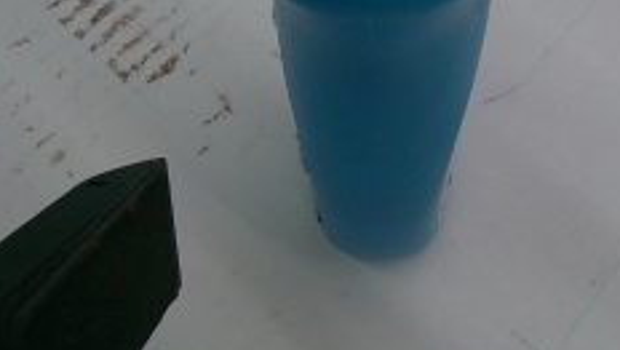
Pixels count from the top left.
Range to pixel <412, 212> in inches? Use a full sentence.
The distance from the camera to pixel <412, 212> is 6.6 inches.
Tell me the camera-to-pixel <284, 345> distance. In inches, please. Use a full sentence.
In this image, the depth of pixel <284, 345> is roughly 8.2 inches.
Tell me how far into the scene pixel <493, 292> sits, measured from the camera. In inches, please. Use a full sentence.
Pixel <493, 292> appears at a camera distance of 8.0 inches.
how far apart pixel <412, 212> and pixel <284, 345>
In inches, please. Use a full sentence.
The segment joining pixel <412, 212> and pixel <284, 345> has a length of 2.9 inches.
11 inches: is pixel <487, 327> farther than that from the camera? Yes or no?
no
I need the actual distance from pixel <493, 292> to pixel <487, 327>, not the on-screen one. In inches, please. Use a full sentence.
From pixel <493, 292> to pixel <487, 327> it is 0.5 inches.
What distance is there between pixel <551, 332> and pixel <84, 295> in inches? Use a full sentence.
Pixel <84, 295> lies at a distance from pixel <551, 332> of about 6.7 inches.
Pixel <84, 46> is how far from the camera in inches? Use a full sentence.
Pixel <84, 46> sits 10.6 inches from the camera.
